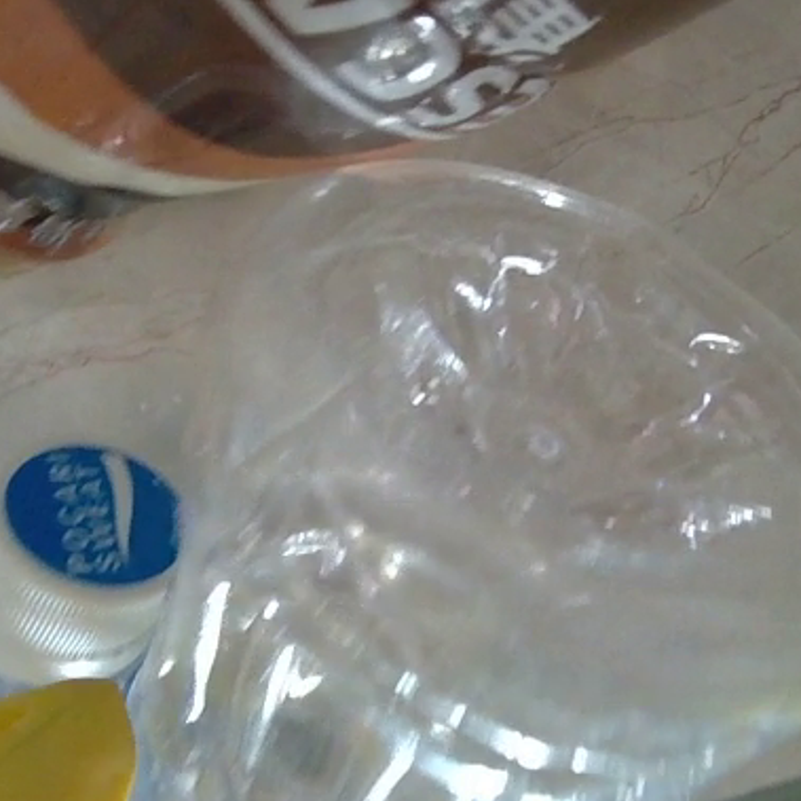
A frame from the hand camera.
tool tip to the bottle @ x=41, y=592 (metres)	0.061
